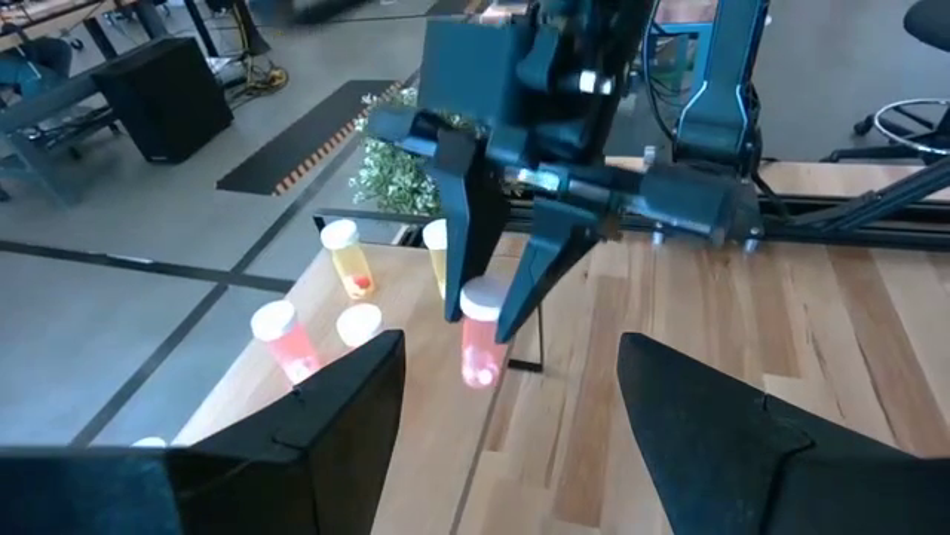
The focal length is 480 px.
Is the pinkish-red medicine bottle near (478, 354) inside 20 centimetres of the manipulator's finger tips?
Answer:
yes
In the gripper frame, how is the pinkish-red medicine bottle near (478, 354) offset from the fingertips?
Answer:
left by 1.0 centimetres, down by 7.4 centimetres, forward by 12.9 centimetres
